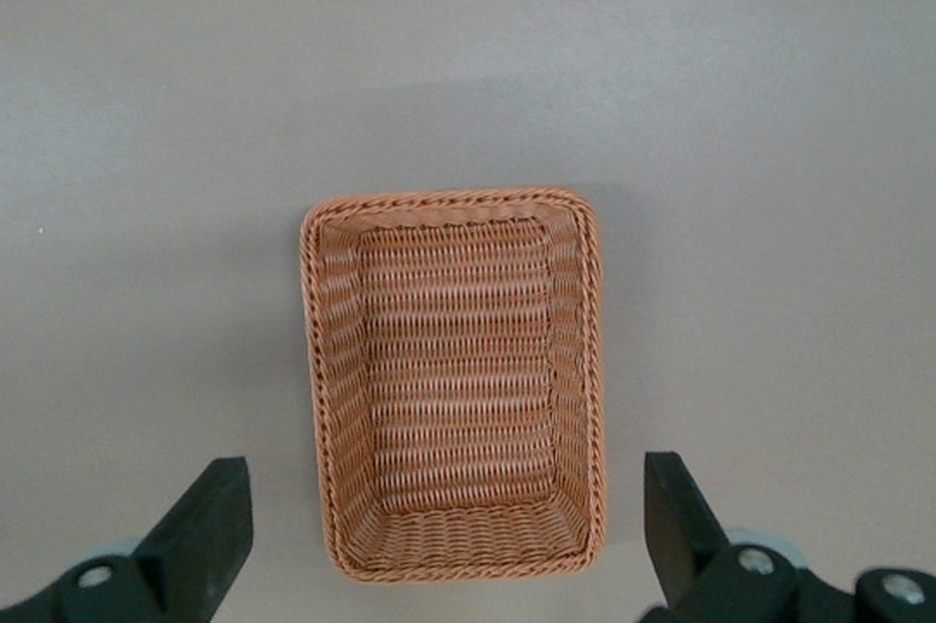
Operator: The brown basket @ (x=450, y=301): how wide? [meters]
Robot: 0.242 m
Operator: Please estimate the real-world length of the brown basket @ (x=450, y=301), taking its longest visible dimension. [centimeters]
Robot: 33.9 cm
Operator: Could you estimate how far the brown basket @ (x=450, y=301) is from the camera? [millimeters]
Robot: 612 mm
